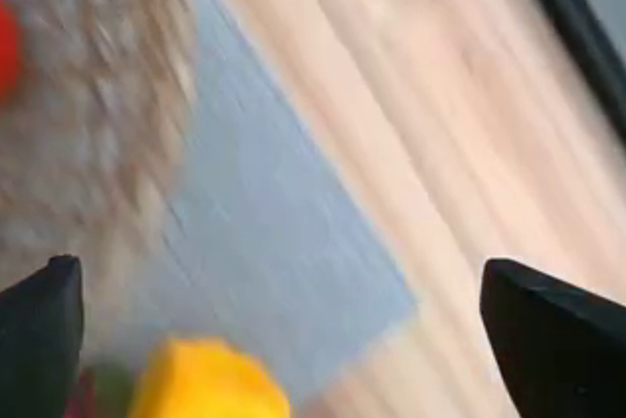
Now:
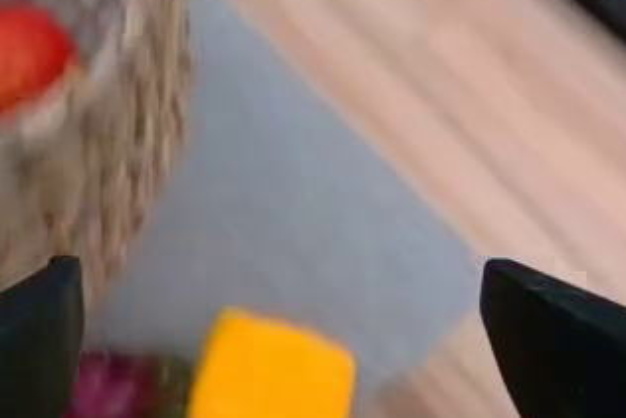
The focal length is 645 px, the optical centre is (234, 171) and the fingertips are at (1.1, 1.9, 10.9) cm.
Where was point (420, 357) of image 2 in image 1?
[336, 376]
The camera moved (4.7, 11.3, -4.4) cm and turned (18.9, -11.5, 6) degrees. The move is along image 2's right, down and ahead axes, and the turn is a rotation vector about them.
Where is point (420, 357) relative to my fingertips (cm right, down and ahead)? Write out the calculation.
Same point in image 1: (336, 376)
Lens distortion: small
Without the rotation = (336, 376) rotated by (-18.9, 11.5, -6) degrees = (550, 650)
Parallax in y = 650 - 357 = 293 px
Pixels from centre = 650 - 171 = 479 px
Depth = (focal length * move down - pixels from centre * move ahead) / parallax = (645 * 11.3 - 479 * (-4.4)) / 293 = (7288.5 - (-2107.6)) / 293 = 9396.1 / 293 = 32.1 cm
Right of the camera = (x - centre x) * depth / focal length = (420 - 234) * 32.1 / 645 = 9.3 cm
Down from the camera = (y - centre y) * depth / focal length = (357 - 171) * 32.1 / 645 = 9.3 cm
Offset = (right, down, depth) - fingertips = (9.3, 9.3, 32.1) - (1.1, 1.9, 10.9) = (8.2, 7.4, 21.2) cm
Between the fingers? no
